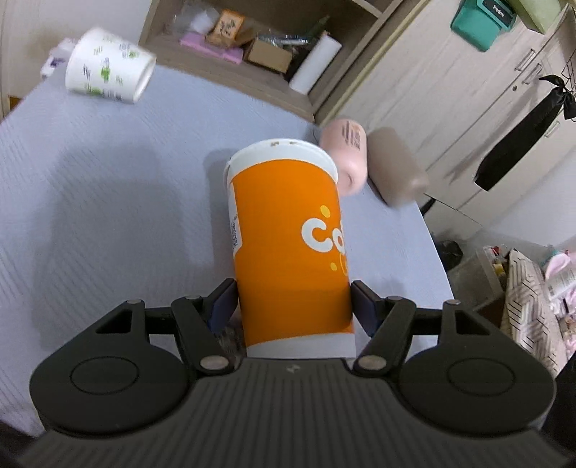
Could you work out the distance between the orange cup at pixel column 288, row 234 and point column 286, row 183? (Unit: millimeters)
My estimate is 29 mm.

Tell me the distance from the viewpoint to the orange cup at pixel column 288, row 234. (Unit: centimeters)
Around 13.3 cm.

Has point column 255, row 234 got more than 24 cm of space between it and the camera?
No

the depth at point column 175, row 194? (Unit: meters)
I'd say 0.202 m.

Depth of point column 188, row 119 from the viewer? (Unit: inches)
Maybe 10.1 in.

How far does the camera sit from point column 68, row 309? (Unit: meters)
Point column 68, row 309 sits about 0.111 m away.

